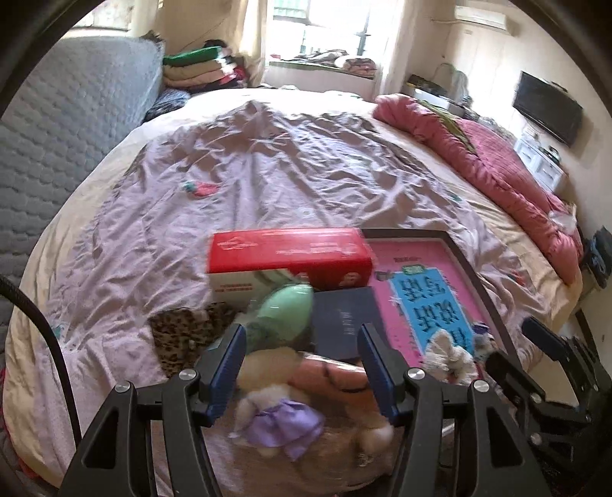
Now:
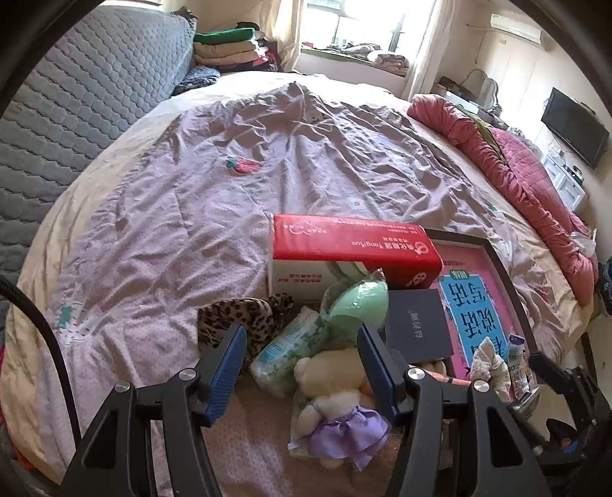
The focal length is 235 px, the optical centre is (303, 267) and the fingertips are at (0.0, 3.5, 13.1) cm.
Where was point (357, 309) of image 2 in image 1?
[277, 311]
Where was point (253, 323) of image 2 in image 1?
[192, 328]
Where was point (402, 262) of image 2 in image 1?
[328, 264]
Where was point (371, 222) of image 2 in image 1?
[306, 230]
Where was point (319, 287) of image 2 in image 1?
[252, 294]
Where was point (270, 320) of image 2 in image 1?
[208, 325]
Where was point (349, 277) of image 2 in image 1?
[277, 283]
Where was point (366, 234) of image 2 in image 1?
[293, 243]
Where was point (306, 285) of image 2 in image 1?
[240, 293]
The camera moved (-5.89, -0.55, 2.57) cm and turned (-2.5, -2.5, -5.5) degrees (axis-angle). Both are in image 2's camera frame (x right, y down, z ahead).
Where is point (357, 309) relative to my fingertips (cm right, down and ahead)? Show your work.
Match in image 1: (277, 311)
Lens distortion: small
Corrected for the turn = (277, 311) rotated by (2.5, 2.5, 5.5) degrees = (284, 298)
Parallax in x = 284 - 357 = -73 px
Pixels from centre = 284 - 303 = -19 px
Depth = (focal length * move right - pixels from centre * move ahead) / parallax = (235 * (-5.89) - (-19) * 2.57) / (-73) = (-1384.15 - (-48.83)) / (-73) = -1335.32 / (-73) = 18.3 cm
Right of the camera: about 4.3 cm
Down from the camera: about 3.4 cm
From the fingertips = (right, down, depth) - fingertips = (4.3, 3.4, 18.3) - (0.0, 3.5, 13.1) = (4.3, -0.1, 5.2) cm
Is that point where the fingertips would close? no
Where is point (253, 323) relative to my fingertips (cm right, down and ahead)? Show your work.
Match in image 1: (192, 328)
Lens distortion: too large to triangulate
Estimated depth: about 17.0 cm
Right of the camera: about -3.8 cm
Down from the camera: about 4.2 cm
From the fingertips = (right, down, depth) - fingertips = (-3.8, 4.2, 17.0) - (0.0, 3.5, 13.1) = (-3.8, 0.7, 3.9) cm
Is that point where the fingertips would close? no
